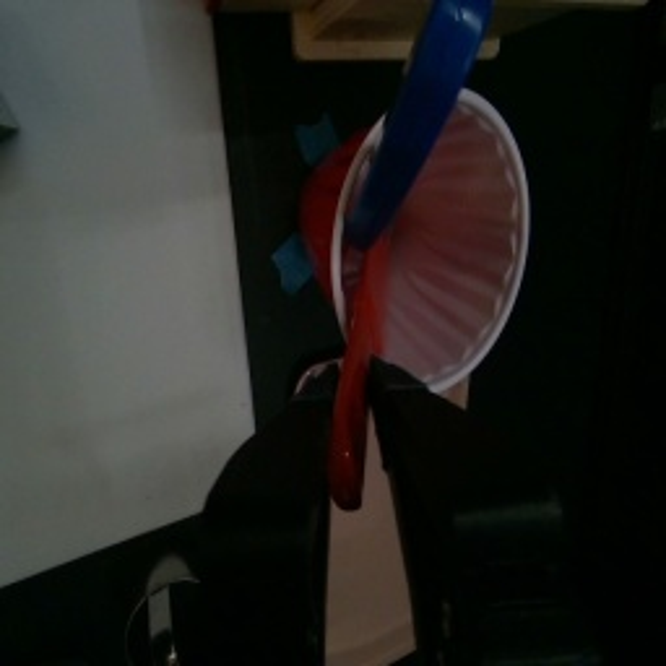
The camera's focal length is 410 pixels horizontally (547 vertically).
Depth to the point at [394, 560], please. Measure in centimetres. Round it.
Approx. 36 centimetres
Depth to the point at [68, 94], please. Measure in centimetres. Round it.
Approx. 20 centimetres
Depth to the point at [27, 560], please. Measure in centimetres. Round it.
Approx. 24 centimetres
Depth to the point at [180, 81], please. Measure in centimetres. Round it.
Approx. 22 centimetres
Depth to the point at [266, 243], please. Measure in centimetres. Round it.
Approx. 26 centimetres
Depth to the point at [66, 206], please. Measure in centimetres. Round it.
Approx. 21 centimetres
